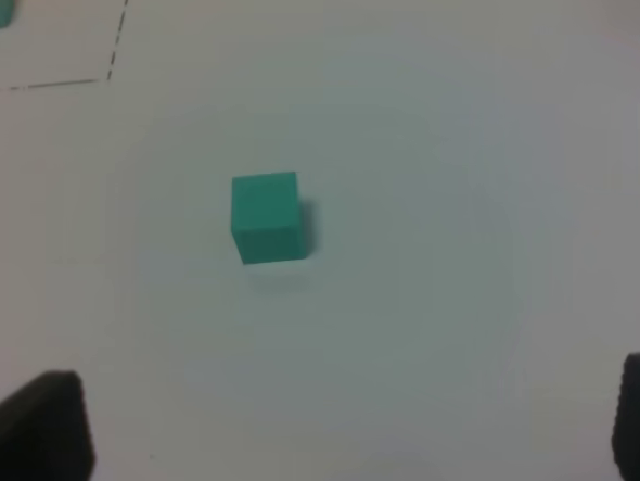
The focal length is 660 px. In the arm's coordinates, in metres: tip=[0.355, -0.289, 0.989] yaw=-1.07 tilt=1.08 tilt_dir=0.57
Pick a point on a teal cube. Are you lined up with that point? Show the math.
Teal cube: pixel (266, 214)
Where the gripper would land, going straight down: below the picture
Gap right in the picture ≈ -0.051 m
Gap up in the picture ≈ 0.199 m
Picture right, in the arm's axes = (cos(yaw), sin(yaw)) = (cos(-1.07), sin(-1.07)) = (0.480, -0.877)
Picture up, in the arm's axes = (-sin(yaw), cos(yaw)) = (0.877, 0.480)
Move = gap right × picture right + gap up × picture up = -0.051 × (0.480, -0.877) + 0.199 × (0.877, 0.480) = (0.150, 0.140) m
New position = tip + move = (0.355, -0.289) + (0.150, 0.140) = (0.505, -0.149) m
Length of the move = √(0.150² + 0.140²) = 0.205 m
Lined up (within 0.02 m)? 0.205 ≥ 0.02, so no
